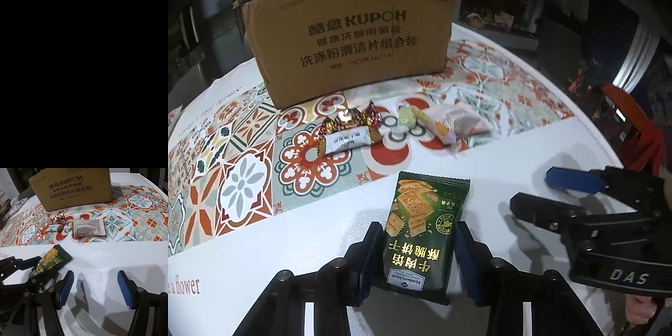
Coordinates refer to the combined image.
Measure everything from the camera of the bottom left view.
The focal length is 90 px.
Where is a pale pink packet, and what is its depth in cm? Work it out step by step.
Location: (88, 229)
Endpoints: (72, 229), (104, 226)
Size in pixels = sqrt((104 - 72)^2 + (229 - 226)^2) = 32 px
Real size ≈ 6.2 cm
Distance = focal length * real size / size in pixels = 90 * 6.2 / 32 = 17.4 cm
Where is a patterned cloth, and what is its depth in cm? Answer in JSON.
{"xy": [145, 220], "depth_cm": 17.4}
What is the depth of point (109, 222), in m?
0.189
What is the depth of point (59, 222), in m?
0.211
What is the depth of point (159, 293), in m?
0.098
